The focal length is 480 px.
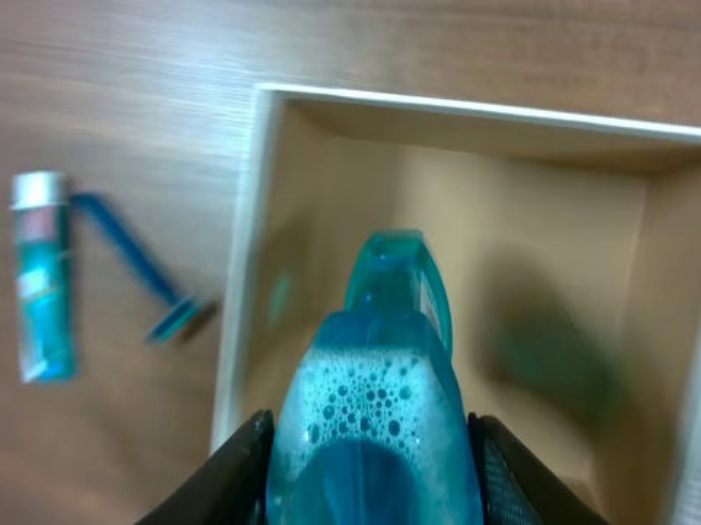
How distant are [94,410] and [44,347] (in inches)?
2.18

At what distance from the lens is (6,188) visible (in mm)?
352

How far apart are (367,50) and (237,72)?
84 millimetres

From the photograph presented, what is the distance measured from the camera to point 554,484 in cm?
6.2

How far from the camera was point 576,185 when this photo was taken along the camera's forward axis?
0.257 meters

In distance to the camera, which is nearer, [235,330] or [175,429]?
[235,330]

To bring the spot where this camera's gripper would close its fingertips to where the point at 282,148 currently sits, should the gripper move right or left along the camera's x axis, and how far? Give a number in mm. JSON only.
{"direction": "left", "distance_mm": 36}

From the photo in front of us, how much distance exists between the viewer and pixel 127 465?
0.346m

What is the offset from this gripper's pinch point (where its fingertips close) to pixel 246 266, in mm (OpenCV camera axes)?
(-50, -33, 107)

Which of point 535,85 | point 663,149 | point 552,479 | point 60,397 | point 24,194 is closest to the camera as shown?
point 552,479

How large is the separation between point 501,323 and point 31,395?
33.8 cm

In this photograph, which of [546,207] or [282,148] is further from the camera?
[546,207]

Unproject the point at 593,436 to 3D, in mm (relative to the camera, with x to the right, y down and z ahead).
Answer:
(141, 101, 264)

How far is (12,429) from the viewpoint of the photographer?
1.206ft

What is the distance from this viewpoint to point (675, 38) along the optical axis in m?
0.241

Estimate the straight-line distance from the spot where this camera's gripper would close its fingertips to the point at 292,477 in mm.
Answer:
25

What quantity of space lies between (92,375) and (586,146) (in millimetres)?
346

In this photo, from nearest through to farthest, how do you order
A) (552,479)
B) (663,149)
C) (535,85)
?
(552,479) < (663,149) < (535,85)

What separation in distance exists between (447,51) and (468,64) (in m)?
0.014

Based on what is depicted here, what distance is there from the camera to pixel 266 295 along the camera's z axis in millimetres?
220

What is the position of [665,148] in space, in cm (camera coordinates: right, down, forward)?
(12.4, -4.5, 17.6)

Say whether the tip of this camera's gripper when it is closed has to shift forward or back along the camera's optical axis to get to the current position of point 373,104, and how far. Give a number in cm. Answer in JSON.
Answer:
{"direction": "forward", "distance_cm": 9.2}

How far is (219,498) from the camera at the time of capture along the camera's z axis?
6.2 cm

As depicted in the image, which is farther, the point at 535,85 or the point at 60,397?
the point at 60,397

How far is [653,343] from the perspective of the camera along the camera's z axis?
213 millimetres

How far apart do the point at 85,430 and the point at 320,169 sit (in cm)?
25.6

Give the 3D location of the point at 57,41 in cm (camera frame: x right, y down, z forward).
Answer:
(-19.8, -15.1, 33.5)
